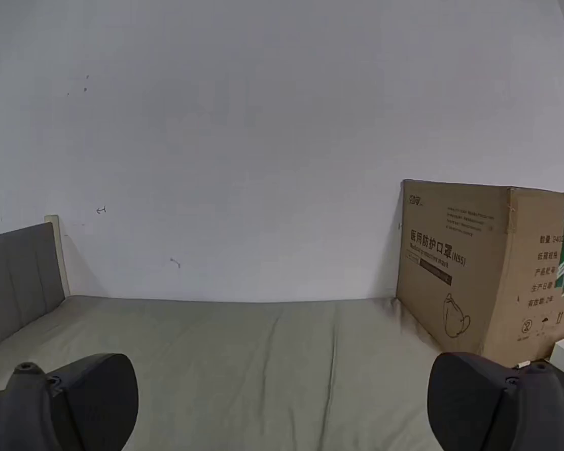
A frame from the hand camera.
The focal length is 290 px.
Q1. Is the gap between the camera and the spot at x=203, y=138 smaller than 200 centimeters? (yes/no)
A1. yes

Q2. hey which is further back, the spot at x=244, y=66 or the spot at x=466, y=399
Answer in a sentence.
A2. Checking the spot at x=244, y=66 against the spot at x=466, y=399, the farther from the camera turns out to be the spot at x=244, y=66.

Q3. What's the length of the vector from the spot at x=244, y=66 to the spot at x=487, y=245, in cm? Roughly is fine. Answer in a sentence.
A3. From the spot at x=244, y=66 to the spot at x=487, y=245 it is 102 centimeters.

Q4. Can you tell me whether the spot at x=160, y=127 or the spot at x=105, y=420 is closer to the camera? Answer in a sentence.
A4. Of the spot at x=160, y=127 and the spot at x=105, y=420, the camera is closer to the spot at x=105, y=420.

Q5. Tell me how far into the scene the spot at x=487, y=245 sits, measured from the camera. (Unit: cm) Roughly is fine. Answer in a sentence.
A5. The picture puts the spot at x=487, y=245 at a depth of 59 centimeters.

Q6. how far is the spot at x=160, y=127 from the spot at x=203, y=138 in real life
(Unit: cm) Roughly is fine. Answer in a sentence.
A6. Taking depth into account, the spot at x=203, y=138 and the spot at x=160, y=127 are 19 centimeters apart.

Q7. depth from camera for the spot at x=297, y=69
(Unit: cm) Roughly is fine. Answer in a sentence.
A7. The spot at x=297, y=69 lies at roughly 101 centimeters from the camera.

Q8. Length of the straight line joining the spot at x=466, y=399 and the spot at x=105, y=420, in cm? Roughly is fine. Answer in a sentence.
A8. The spot at x=466, y=399 and the spot at x=105, y=420 sit about 11 centimeters from each other.

